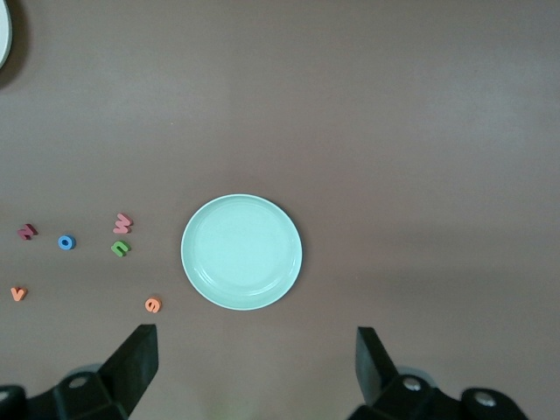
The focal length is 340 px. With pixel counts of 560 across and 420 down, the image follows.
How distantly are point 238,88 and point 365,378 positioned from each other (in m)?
0.488

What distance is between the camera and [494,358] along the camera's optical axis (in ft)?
1.960

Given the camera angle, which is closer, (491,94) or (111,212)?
(491,94)

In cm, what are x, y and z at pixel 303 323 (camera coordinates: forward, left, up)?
(60.0, -3.7, -19.9)

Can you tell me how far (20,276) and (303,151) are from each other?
555 millimetres

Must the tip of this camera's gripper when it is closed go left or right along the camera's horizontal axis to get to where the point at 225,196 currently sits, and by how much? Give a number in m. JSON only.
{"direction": "left", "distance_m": 0.079}

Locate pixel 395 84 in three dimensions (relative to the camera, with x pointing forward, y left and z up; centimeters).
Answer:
(52.0, -17.4, 19.6)

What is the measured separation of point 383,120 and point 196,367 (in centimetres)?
54.8

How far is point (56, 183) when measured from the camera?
1.877 feet

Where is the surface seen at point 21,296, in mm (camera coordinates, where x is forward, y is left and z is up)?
(608, 473, -154)

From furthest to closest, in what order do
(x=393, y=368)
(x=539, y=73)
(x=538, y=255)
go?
(x=538, y=255), (x=539, y=73), (x=393, y=368)

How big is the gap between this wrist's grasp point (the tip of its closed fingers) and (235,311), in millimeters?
459

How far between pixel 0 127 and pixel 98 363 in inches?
17.73

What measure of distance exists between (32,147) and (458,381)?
85.0 cm

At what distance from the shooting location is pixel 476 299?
57.9cm

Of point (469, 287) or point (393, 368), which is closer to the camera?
point (393, 368)

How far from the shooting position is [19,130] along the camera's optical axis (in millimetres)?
558

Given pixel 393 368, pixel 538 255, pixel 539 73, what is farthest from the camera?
pixel 538 255

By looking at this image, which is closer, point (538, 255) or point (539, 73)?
point (539, 73)

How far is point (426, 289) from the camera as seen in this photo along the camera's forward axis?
0.579 m

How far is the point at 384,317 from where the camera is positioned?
59.2cm

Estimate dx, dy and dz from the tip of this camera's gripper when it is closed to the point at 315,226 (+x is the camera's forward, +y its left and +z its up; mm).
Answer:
(403, -66, 35)

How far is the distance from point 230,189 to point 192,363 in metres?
0.335

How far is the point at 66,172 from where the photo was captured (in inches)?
22.35

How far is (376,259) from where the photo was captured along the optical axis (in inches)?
22.56

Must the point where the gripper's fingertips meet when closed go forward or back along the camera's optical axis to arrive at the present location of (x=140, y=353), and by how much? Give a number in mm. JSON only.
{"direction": "back", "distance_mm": 32}

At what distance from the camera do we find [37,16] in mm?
523
